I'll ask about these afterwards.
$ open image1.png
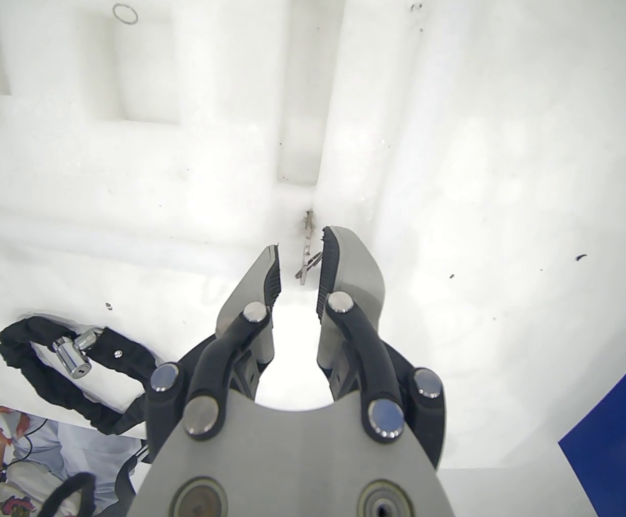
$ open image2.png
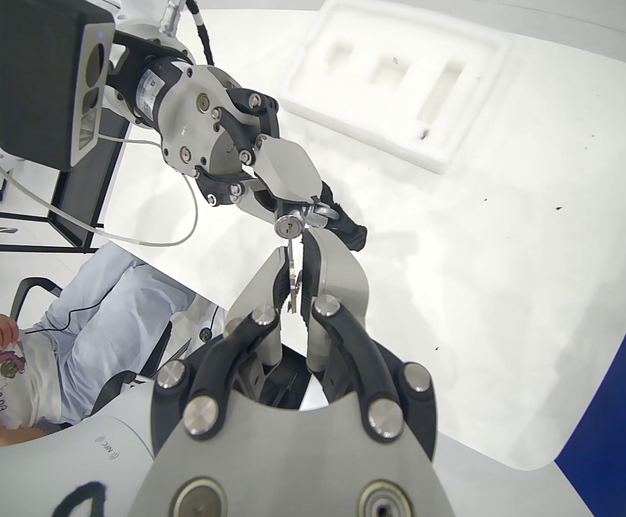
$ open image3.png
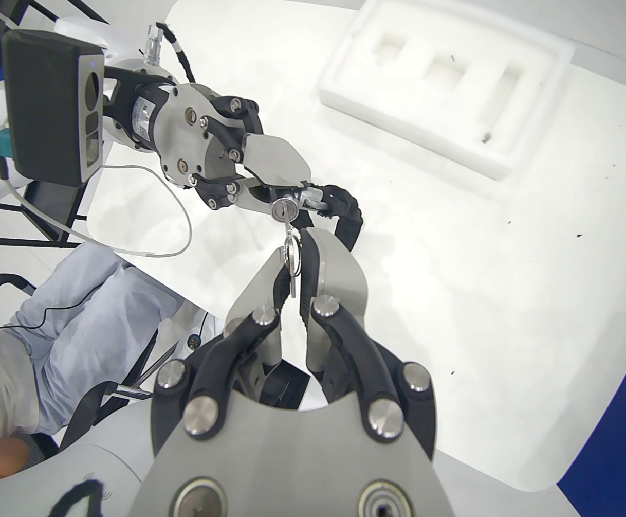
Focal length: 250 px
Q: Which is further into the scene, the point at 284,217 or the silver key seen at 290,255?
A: The point at 284,217
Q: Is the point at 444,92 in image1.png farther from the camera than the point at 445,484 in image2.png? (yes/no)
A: No
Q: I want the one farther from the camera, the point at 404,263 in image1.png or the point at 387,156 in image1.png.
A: The point at 404,263 in image1.png
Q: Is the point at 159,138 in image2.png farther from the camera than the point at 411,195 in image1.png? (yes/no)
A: Yes
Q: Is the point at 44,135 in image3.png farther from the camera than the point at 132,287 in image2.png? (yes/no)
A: No
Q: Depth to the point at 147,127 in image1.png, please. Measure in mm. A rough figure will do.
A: 115mm
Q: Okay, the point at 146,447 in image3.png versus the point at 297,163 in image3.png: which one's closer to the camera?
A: The point at 297,163 in image3.png
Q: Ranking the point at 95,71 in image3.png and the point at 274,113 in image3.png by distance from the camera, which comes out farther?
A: The point at 274,113 in image3.png
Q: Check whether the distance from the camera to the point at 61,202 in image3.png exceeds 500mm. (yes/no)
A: Yes
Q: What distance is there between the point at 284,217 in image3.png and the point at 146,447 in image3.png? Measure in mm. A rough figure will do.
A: 380mm
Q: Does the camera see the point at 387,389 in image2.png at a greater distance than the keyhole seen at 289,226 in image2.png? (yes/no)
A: No
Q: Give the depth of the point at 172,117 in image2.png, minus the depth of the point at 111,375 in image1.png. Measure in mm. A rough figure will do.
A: -123mm
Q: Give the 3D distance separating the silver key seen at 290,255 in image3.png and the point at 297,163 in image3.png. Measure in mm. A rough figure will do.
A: 84mm
